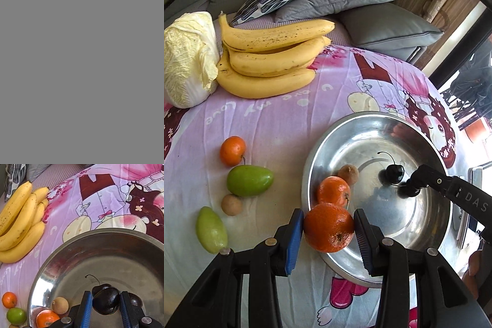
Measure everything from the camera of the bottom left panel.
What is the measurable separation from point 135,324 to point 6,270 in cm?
33.6

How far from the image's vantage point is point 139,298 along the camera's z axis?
133mm

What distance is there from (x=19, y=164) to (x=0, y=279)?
42.5 centimetres

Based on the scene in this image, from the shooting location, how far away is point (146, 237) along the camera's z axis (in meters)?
0.142

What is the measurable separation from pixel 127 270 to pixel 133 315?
9.9 centimetres

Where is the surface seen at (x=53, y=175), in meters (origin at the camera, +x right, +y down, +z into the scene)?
(-0.113, -0.258, 0.439)

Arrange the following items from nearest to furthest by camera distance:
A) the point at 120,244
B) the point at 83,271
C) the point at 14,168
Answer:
1. the point at 120,244
2. the point at 83,271
3. the point at 14,168

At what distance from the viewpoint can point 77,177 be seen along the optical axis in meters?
0.350

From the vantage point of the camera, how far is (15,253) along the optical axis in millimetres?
289

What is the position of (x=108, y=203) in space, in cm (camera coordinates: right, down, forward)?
(4.8, -8.1, 23.8)

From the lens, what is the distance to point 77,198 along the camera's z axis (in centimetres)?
29.3

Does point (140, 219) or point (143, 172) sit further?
point (143, 172)

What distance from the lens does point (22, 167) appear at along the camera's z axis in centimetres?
46.1

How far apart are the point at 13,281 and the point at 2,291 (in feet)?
0.169

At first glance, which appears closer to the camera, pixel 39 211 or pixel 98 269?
pixel 98 269

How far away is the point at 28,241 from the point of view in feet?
0.940

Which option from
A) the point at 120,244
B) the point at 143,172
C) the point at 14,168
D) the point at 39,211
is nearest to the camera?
the point at 120,244

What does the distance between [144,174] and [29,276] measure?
0.319 m

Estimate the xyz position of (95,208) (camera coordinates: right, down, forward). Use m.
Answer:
(0.024, -0.072, 0.249)

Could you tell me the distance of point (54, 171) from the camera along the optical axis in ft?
1.466

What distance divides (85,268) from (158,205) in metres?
0.153

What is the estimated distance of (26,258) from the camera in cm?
29.1

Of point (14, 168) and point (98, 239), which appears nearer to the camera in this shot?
point (98, 239)
